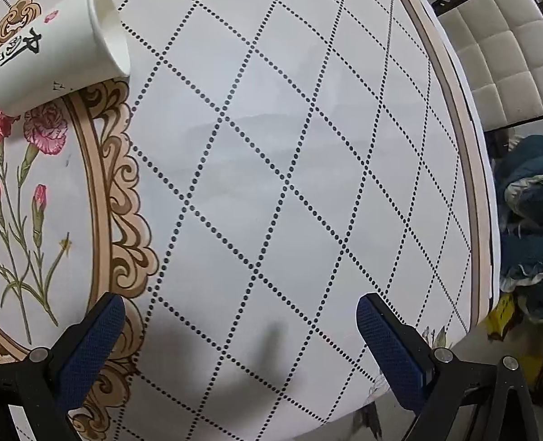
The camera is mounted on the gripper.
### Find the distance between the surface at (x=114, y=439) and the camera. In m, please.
0.149 m

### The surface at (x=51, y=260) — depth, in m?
0.140 m

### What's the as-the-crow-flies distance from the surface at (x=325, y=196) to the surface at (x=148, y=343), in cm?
15.8 cm

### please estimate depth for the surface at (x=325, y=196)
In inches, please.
7.6 in

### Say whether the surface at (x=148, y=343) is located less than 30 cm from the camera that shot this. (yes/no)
yes

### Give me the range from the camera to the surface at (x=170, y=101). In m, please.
0.161 m

